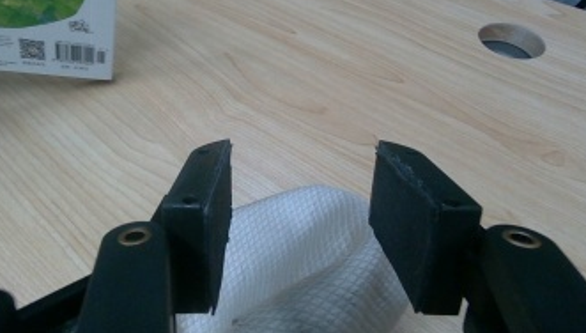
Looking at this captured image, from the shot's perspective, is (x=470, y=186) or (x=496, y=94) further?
(x=496, y=94)

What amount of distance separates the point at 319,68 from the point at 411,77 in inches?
2.68

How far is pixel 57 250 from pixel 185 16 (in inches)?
8.87

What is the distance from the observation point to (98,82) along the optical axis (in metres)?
0.275

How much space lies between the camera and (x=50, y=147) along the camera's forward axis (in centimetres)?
23.5

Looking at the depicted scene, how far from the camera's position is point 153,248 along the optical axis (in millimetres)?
65

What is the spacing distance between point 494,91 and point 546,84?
41 mm

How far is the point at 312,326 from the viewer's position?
0.119m

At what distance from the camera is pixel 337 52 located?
30.5 centimetres

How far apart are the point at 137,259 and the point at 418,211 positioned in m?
0.055

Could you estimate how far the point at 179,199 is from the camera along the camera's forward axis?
0.243 feet

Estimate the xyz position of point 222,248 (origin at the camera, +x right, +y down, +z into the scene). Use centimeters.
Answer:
(-1.7, 1.9, 8.9)

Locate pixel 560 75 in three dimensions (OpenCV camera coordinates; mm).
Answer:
(197, -68, 296)

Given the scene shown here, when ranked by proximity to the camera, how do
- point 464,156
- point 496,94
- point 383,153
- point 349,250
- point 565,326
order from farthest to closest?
point 496,94 → point 464,156 → point 349,250 → point 383,153 → point 565,326

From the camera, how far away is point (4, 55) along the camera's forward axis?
0.232 metres

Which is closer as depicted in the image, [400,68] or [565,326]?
[565,326]

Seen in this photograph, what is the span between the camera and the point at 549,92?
0.283m
